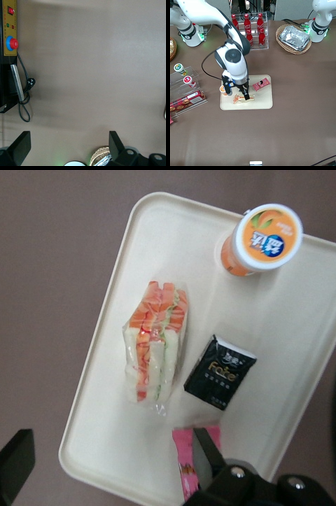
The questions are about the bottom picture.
Is the tray at (109, 443) higher or lower than the gripper's aim point in the wrist camera, and by what distance? Tell me briefly. -> Approximately 11.5 cm down.
What's the left-right separation from the fingertips to the small black packet at (219, 372)? Tell me briefly. -> Approximately 10.7 cm to the right.
how far ahead along the gripper direction is the tray at (109, 443)
Answer in a sentence. -> It's 19.5 cm.
Which side of the fingers is the tray at (109, 443) on, and how far over? Tell me briefly. -> Maybe 2.2 cm to the left.
How far must the jaws travel forward to reach the level of the small black packet at (219, 372)? Tell me briefly. -> About 14.7 cm.
